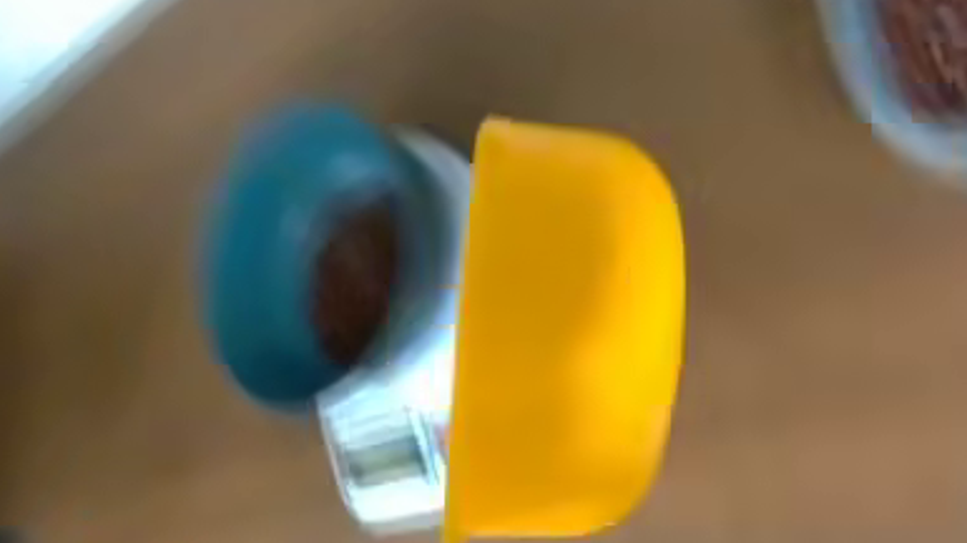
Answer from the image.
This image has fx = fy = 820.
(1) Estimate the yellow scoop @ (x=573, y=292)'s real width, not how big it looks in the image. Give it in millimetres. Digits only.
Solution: 28
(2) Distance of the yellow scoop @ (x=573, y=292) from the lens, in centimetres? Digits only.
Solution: 9.9
